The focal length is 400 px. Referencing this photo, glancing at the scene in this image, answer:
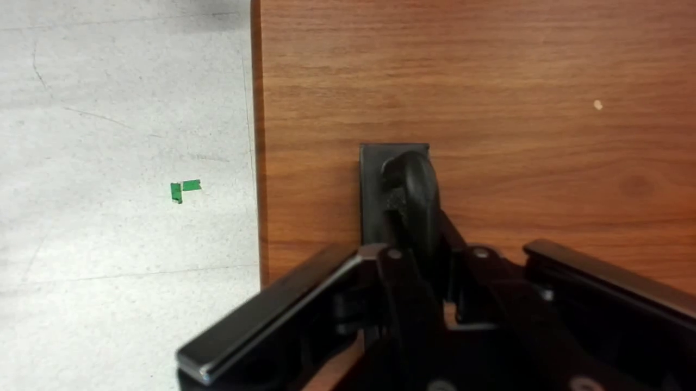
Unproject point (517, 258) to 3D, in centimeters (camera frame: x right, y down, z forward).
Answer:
(9.7, 3.6, 22.7)

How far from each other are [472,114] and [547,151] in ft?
0.156

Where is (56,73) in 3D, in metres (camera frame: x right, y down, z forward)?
(-0.665, -0.281, 0.913)

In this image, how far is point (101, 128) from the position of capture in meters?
0.925

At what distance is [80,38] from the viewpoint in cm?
91.0

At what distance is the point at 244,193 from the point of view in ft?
3.124

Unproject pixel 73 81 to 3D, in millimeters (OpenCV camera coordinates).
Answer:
(-627, -262, 916)

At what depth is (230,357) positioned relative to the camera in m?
0.084

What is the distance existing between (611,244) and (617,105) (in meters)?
0.079

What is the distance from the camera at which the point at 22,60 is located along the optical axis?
2.981ft

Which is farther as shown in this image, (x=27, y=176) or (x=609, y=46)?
(x=27, y=176)

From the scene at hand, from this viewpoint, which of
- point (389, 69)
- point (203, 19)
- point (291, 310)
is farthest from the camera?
point (203, 19)

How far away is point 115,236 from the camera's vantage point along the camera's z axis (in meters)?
0.942

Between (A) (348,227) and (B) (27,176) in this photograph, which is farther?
(B) (27,176)

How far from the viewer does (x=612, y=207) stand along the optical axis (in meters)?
0.228

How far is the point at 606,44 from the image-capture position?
222mm

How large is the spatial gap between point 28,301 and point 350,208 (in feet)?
3.534

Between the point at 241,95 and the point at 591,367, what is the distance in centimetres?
94.5

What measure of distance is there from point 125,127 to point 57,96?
6.50 inches

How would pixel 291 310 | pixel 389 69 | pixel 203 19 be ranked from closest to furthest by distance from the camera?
pixel 291 310
pixel 389 69
pixel 203 19

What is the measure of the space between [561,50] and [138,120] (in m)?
0.933

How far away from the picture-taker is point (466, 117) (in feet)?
0.726
